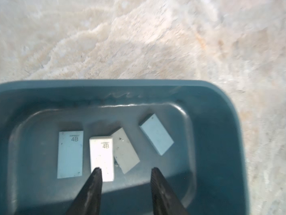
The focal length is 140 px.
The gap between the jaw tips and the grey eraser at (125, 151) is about 6 centimeters.
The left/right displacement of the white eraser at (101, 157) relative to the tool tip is 3 centimeters left.
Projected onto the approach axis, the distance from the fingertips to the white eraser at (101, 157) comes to 4 centimeters.
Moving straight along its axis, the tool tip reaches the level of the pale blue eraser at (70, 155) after 4 centimeters.
